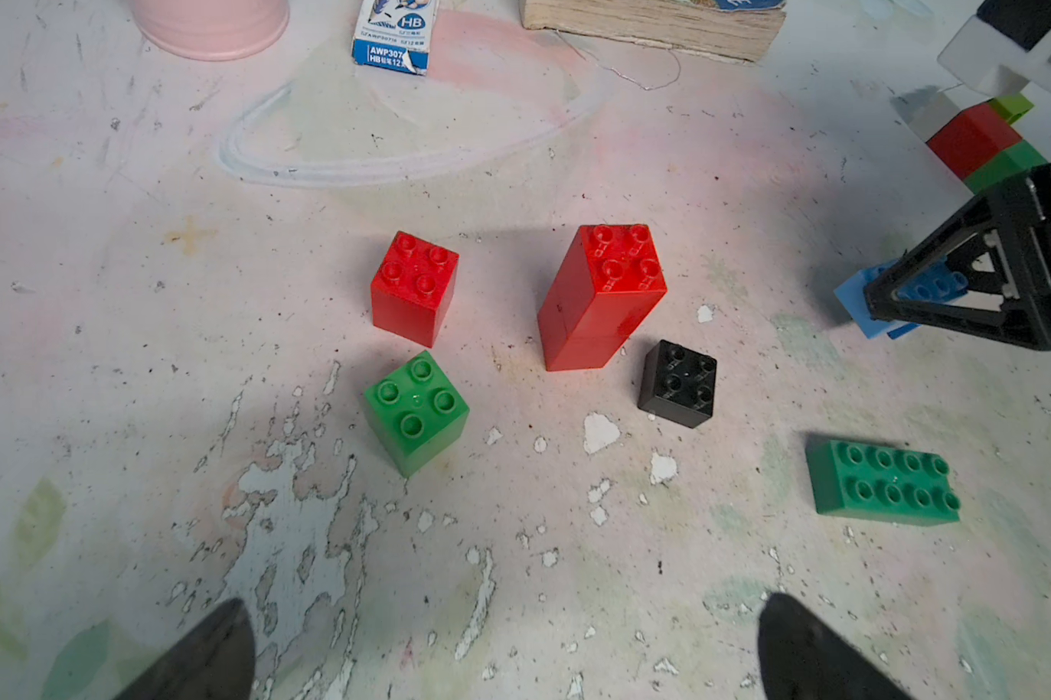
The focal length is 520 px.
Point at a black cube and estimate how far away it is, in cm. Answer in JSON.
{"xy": [677, 384], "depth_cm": 25.8}
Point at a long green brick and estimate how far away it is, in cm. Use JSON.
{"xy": [883, 480], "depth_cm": 25.9}
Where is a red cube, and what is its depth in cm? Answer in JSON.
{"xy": [412, 284], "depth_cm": 23.6}
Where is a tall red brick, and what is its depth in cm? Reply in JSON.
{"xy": [604, 296], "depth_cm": 21.2}
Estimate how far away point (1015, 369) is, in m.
0.333
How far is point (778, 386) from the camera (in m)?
0.292
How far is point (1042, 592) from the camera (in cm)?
26.9
